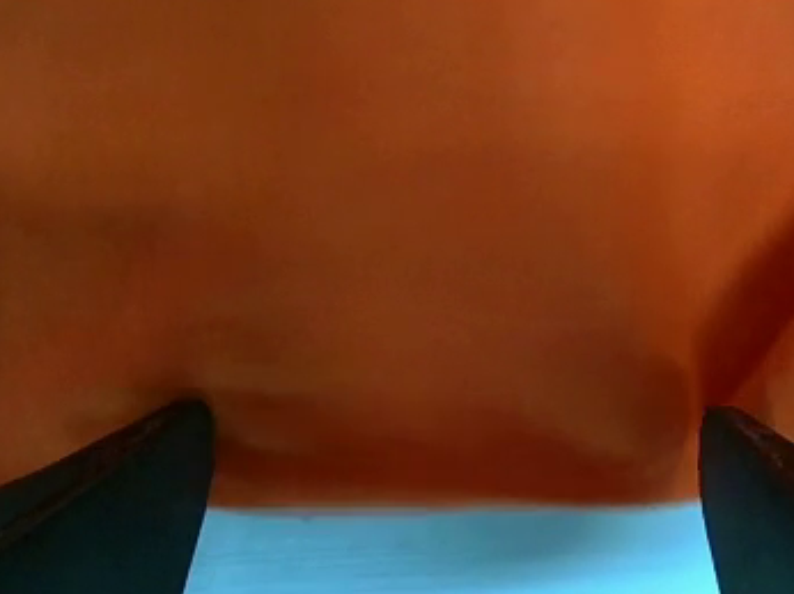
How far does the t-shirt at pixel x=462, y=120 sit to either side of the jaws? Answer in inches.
0.1 inches right to line up with the t-shirt.
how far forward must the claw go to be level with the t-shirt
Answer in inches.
Around 0.8 inches to go.
